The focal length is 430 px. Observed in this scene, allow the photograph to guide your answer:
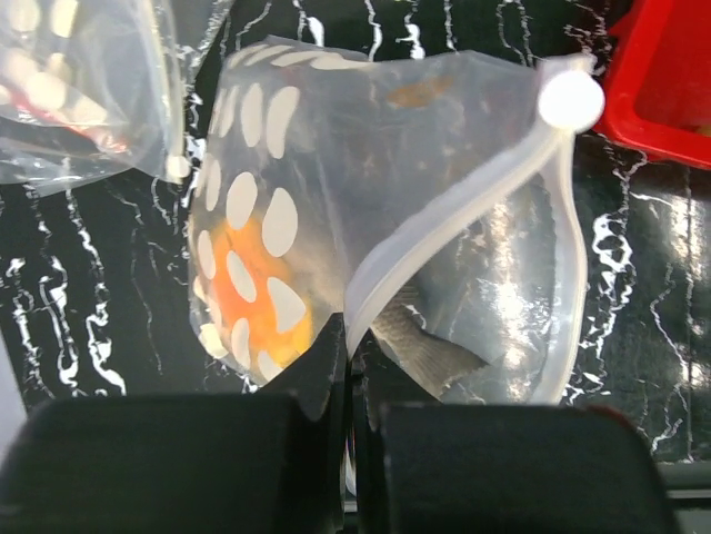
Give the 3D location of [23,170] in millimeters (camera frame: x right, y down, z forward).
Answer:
(-250, -75, 322)

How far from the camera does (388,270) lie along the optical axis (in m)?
0.085

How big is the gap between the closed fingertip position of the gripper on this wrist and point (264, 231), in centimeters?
4.5

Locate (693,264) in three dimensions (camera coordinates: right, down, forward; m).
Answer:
(0.242, -0.005, 0.307)

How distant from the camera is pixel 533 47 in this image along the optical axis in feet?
0.968

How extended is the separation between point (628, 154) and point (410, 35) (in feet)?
0.571

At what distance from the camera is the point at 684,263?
30.8cm

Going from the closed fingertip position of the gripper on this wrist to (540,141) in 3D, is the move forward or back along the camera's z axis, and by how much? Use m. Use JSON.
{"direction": "back", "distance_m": 0.057}

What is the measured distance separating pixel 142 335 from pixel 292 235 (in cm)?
30.4

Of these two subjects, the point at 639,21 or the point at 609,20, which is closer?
the point at 639,21

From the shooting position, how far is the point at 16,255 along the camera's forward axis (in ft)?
1.267

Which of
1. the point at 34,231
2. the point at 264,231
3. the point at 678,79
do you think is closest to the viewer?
the point at 264,231

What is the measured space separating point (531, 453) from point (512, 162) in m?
0.075

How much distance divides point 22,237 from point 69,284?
5.8 cm

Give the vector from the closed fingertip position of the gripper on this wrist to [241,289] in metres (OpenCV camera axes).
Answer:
(-0.041, -0.012, 0.012)

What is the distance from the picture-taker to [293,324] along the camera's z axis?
0.448ft

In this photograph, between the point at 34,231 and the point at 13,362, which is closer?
the point at 34,231

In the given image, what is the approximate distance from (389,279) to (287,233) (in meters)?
0.068

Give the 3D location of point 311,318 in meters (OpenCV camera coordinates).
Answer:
(-0.014, 0.014, 0.130)

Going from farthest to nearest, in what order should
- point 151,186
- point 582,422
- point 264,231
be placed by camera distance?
point 151,186
point 264,231
point 582,422

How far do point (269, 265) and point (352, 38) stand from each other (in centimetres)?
23.4

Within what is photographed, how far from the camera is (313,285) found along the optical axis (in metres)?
0.131

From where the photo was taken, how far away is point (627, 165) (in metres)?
0.301

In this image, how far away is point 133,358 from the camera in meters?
0.390

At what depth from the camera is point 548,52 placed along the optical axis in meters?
0.295

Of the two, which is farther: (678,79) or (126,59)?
(126,59)

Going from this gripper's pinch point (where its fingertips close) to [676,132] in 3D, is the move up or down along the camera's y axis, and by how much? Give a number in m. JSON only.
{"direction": "up", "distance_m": 0.091}
